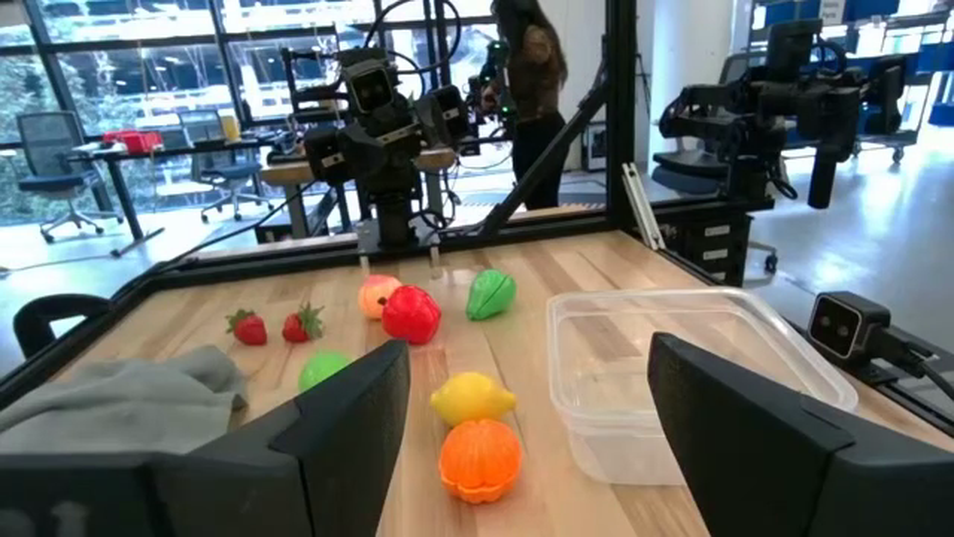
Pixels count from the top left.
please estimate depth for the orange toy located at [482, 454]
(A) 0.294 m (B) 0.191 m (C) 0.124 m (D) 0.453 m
A
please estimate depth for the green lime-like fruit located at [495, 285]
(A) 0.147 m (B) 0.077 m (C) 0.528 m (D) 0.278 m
C
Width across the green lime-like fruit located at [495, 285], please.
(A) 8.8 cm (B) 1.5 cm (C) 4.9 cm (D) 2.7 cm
C
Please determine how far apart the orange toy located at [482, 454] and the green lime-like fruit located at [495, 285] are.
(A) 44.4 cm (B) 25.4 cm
B
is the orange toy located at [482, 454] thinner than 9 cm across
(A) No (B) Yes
B
